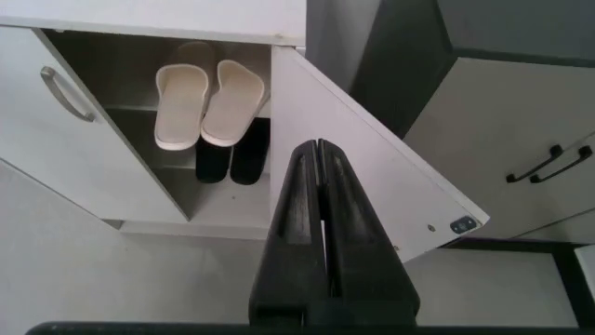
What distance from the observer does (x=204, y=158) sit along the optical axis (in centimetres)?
74.6

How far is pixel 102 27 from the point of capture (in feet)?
1.155

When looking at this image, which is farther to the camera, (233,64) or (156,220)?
(156,220)

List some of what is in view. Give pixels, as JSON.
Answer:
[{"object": "cream slippers", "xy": [231, 104]}, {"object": "open door", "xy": [372, 177]}]

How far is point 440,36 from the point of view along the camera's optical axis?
40.4 centimetres

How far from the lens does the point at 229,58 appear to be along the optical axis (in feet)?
1.934

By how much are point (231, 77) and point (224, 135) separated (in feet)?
0.397

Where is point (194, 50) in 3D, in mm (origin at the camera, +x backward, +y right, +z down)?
(-581, -193, -224)

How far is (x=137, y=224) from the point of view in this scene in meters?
1.050

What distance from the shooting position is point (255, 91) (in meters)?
0.563

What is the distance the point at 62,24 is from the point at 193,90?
0.719ft

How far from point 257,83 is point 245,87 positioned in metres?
0.023

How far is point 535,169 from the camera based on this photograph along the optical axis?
54.7cm

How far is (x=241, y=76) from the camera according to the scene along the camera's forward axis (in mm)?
570

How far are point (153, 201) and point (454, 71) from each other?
0.779 m

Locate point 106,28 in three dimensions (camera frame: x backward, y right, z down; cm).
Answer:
(-35.3, -22.1, -16.3)
